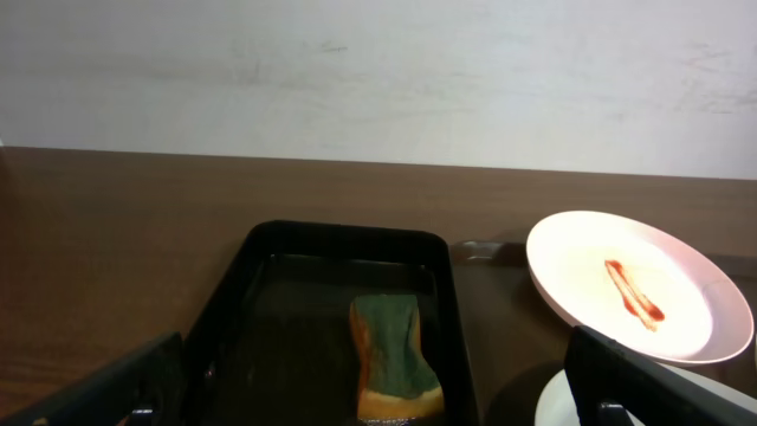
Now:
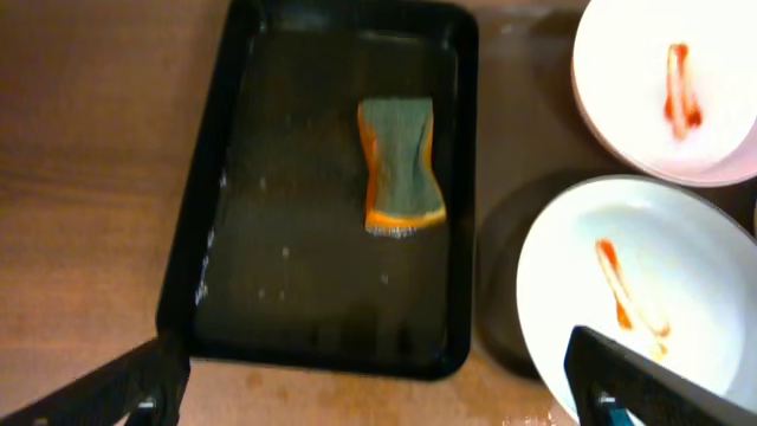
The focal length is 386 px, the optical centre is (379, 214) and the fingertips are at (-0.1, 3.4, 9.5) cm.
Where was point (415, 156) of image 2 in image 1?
[405, 339]
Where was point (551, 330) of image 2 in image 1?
out of view
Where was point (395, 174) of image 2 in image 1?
[387, 354]
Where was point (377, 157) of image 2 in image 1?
[369, 343]
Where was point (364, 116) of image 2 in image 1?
[356, 309]
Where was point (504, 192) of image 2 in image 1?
[500, 386]
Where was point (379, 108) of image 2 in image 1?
[369, 301]
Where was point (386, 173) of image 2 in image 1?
[377, 354]
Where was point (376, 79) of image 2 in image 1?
[366, 289]
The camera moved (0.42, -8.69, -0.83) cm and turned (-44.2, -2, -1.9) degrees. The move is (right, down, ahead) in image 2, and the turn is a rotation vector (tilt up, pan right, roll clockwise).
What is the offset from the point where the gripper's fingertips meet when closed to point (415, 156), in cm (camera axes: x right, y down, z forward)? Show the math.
In image 1: (405, 339)
Lens distortion: small
Corrected for the turn = (405, 339) rotated by (44.2, 2, 1.9) degrees = (422, 25)
Parallax in y = 25 − 156 = -131 px
Pixels from centre = 25 − 214 = -189 px
Depth = (focal length × move down − pixels from centre × move ahead) ÷ parallax = (386 × (-8.69) − (-189) × (-0.83)) ÷ (-131) = (-3354.34 − 156.87) ÷ (-131) = -3511.21 ÷ (-131) = 26.8 cm
Right of the camera = (x − centre x) × depth ÷ focal length = (415 − 379) × 26.8 ÷ 386 = 2.5 cm
Down from the camera = (y − centre y) × depth ÷ focal length = (156 − 214) × 26.8 ÷ 386 = -4.0 cm
Offset = (right, down, depth) − fingertips = (2.5, -4.0, 26.8) − (-0.1, 3.4, 9.5) = (2.6, -7.4, 17.3) cm
Would closing now pinch that exact spot? no
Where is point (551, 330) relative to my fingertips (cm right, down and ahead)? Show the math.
In image 1: out of view, so can't triangulate
Estimated depth ≈ 25.8 cm
Right of the camera ≈ 11.6 cm
Down from the camera ≈ 7.9 cm
Offset = (right, down, depth) − fingertips = (11.6, 7.9, 25.8) − (-0.1, 3.4, 9.5) = (11.7, 4.5, 16.3) cm
Would closing now pinch that exact spot? no
